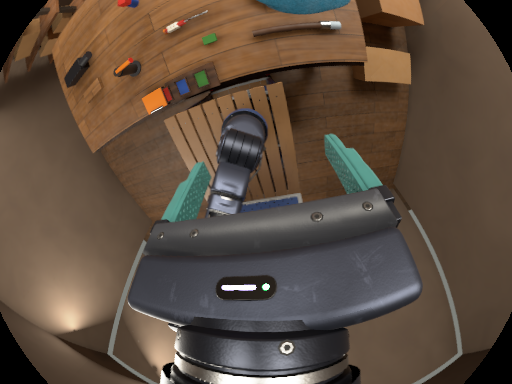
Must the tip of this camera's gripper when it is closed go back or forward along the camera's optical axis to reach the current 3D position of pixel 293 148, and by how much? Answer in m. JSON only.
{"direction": "forward", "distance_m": 0.617}

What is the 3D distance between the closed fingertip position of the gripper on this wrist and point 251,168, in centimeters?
37.4

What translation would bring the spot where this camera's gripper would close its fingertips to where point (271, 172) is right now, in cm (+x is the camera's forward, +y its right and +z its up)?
(71.5, 7.2, 6.8)

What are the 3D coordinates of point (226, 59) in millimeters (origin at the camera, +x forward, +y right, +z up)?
(574, -128, 574)

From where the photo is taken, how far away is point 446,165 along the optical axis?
2.687 ft

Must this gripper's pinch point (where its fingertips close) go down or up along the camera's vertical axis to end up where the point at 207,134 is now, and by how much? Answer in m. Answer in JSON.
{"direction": "up", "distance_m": 0.233}

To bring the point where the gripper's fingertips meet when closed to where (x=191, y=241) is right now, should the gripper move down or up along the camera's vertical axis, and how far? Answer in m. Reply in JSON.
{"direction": "down", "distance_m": 0.052}

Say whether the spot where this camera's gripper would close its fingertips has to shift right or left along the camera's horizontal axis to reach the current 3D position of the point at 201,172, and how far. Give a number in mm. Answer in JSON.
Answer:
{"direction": "left", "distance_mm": 55}

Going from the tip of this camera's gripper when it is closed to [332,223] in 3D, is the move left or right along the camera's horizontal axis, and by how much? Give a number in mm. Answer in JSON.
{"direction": "right", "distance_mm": 20}

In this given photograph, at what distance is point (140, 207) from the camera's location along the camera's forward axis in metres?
2.40

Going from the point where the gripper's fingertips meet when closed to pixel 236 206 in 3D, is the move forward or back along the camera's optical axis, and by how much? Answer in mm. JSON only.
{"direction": "forward", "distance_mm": 321}

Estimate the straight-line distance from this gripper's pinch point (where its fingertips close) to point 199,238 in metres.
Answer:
0.10

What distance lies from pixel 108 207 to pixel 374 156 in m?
3.53

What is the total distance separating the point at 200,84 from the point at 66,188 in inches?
82.64

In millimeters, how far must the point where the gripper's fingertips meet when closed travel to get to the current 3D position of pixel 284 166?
706

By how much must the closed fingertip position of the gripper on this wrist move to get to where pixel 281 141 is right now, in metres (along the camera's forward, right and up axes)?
(0.597, 0.109, 0.198)

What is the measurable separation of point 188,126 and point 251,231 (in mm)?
779

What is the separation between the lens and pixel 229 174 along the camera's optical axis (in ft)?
1.59

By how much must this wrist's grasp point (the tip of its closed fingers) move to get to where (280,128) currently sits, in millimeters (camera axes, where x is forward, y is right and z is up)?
(555, 100, 246)

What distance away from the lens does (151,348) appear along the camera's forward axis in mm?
1080
